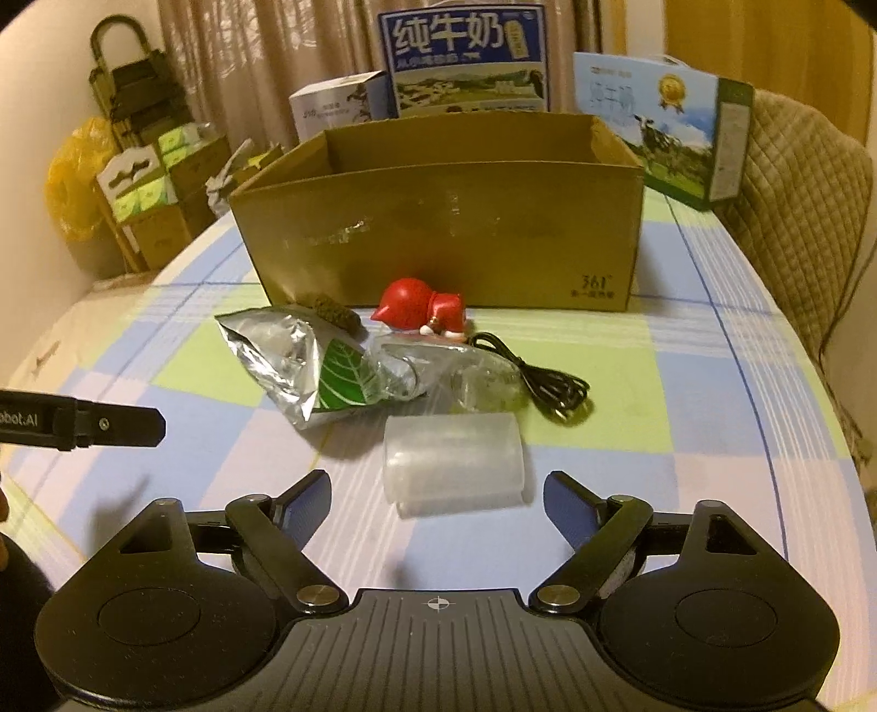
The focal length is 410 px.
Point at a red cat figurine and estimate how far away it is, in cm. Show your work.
Location: (409, 302)
Edges: (381, 298), (464, 316)
Size in the image = √((464 - 381)² + (316 - 298)²) = 85 px
Real size ≈ 6.5 cm
Depth = focal length · real size / size in the image = 410 · 6.5 / 85 = 31.4 cm
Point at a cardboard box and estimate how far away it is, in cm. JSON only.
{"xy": [360, 97], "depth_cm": 47.1}
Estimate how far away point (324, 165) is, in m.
0.438
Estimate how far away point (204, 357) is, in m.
0.350
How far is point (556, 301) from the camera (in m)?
0.328
